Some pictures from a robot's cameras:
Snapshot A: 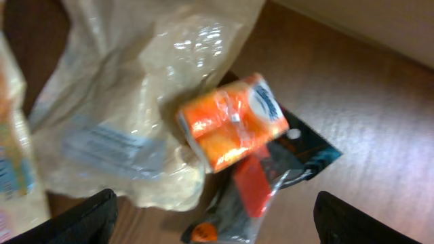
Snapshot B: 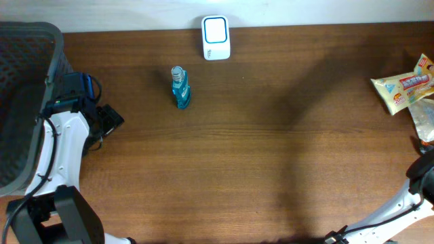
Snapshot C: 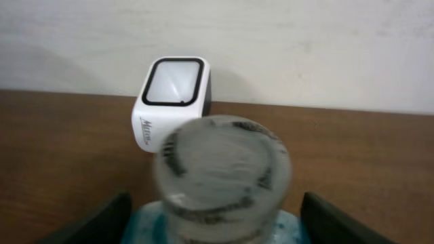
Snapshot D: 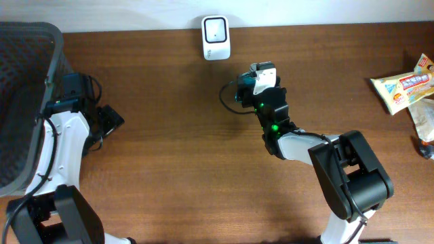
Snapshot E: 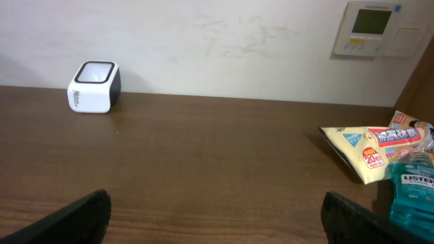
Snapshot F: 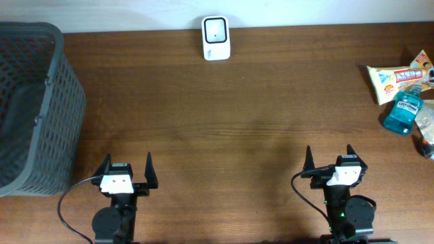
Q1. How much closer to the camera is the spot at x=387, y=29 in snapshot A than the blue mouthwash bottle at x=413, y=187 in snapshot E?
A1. 0.116 m.

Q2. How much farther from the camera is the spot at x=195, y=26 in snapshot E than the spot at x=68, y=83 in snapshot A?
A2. 0.375 m.

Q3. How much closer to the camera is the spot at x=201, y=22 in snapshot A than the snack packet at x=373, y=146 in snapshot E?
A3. 0.224 m.

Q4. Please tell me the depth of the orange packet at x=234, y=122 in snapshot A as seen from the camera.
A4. 0.154 m.

